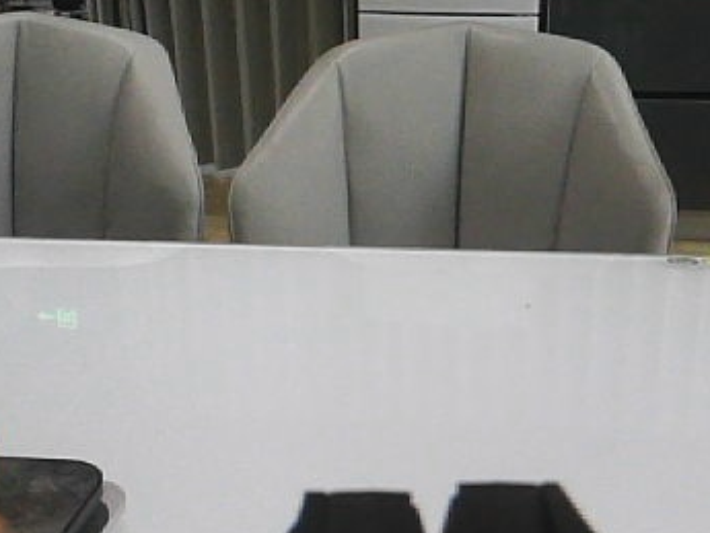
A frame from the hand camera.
Q1. What is the true 3D distance from the point at (451, 118) to the point at (221, 348)?
A1. About 578 millimeters, straight-line.

Q2. distance from camera to the point at (373, 52)?
A2. Roughly 1186 millimeters from the viewpoint.

Q3. Out of the point at (208, 297) and the point at (295, 394), which one is the farther away?
A3. That's the point at (208, 297).

Q4. How far does the camera sit from the point at (626, 429)?
A4. Its depth is about 571 millimeters.

Q5. Give me the range from the camera to the point at (221, 348).
A5. Close to 693 millimeters.

Q6. Q: distance between the point at (373, 52) and the point at (626, 429)?
A6. It's about 716 millimeters.

